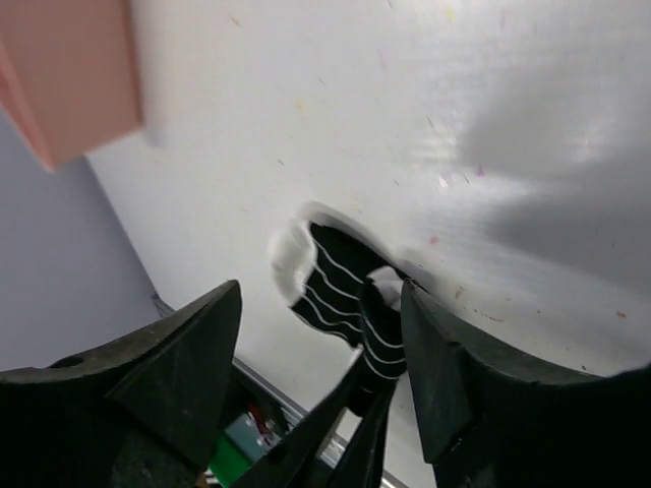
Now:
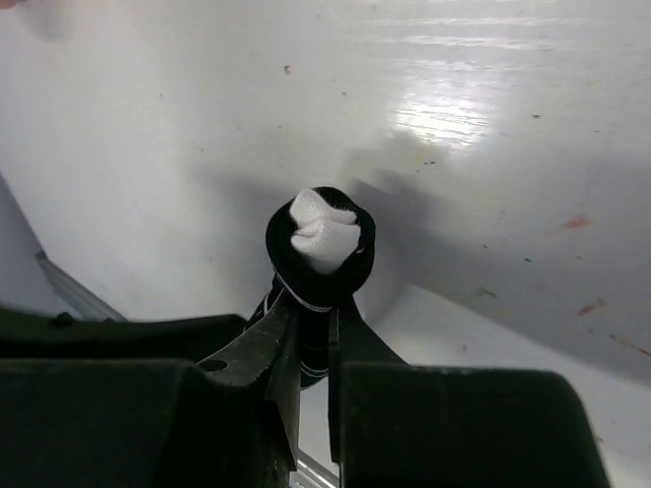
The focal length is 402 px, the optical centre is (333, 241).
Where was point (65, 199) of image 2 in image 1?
[170, 250]
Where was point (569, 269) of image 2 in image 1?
[439, 269]
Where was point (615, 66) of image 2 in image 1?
[416, 156]
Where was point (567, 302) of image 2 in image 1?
[446, 290]
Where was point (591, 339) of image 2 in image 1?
[466, 314]
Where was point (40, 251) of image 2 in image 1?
[154, 293]
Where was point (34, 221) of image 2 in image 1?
[150, 269]
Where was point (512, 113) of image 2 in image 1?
[384, 181]
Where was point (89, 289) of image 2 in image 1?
hidden
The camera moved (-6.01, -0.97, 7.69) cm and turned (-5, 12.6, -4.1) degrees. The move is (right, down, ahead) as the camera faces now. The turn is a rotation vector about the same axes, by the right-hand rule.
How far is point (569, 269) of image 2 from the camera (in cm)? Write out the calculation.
Same point in image 1: (439, 269)
Lens distortion: small
With the camera's turn undone = (439, 269) rotated by (5, -12.6, 4.1) degrees = (347, 238)
Shift in x = 347 - 569 = -222 px
Pixels from centre = 347 - 333 = 14 px
Depth = (focal length * move right - pixels from centre * move ahead) / shift = (402 * (-6.01) - 14 * 7.69) / (-222) = (-2416.02 - 107.66) / (-222) = -2523.68 / (-222) = 11.4 cm
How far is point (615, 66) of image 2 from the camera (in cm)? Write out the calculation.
Same point in image 1: (416, 156)
Lens distortion: small
With the camera's turn undone = (416, 156) rotated by (5, -12.6, 4.1) degrees = (334, 124)
Shift in x = 334 - 615 = -281 px
Pixels from centre = 334 - 333 = 1 px
Depth = (focal length * move right - pixels from centre * move ahead) / shift = (402 * (-6.01) - 1 * 7.69) / (-281) = (-2416.02 - 7.69) / (-281) = -2423.71 / (-281) = 8.6 cm
